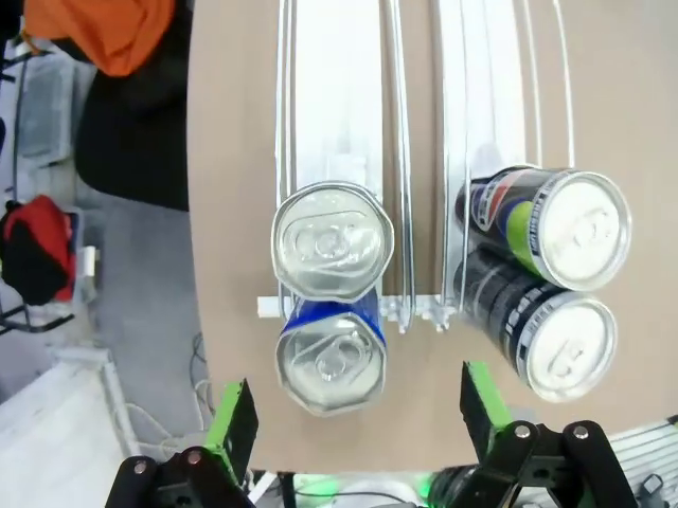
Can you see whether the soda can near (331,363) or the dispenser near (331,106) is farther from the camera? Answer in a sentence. Between the soda can near (331,363) and the dispenser near (331,106), the greater distance from the camera belongs to the dispenser.
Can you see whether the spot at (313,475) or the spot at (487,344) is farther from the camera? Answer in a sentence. Between the spot at (313,475) and the spot at (487,344), the greater distance from the camera belongs to the spot at (313,475).
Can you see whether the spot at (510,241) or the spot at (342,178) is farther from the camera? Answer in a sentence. Between the spot at (510,241) and the spot at (342,178), the greater distance from the camera belongs to the spot at (342,178).
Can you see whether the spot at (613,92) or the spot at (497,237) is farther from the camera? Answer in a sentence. Between the spot at (613,92) and the spot at (497,237), the greater distance from the camera belongs to the spot at (613,92).
